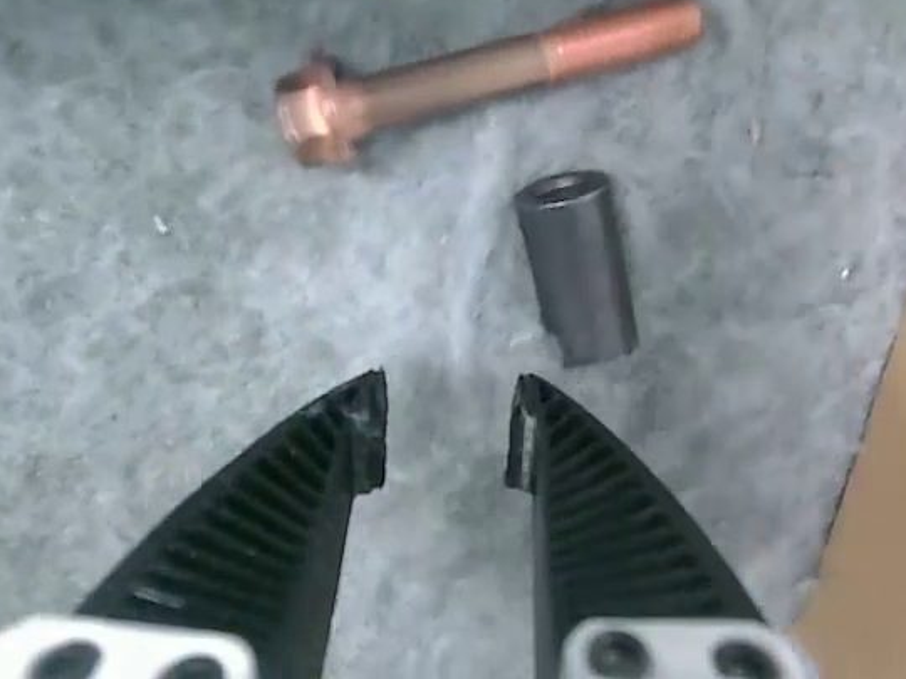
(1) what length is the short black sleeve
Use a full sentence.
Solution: Judging from the image, the short black sleeve is about 1.5 inches long.
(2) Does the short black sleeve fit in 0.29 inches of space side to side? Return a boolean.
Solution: false
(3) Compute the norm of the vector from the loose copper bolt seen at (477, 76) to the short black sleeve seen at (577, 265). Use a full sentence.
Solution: The distance of the loose copper bolt from the short black sleeve is about 1.6 inches.
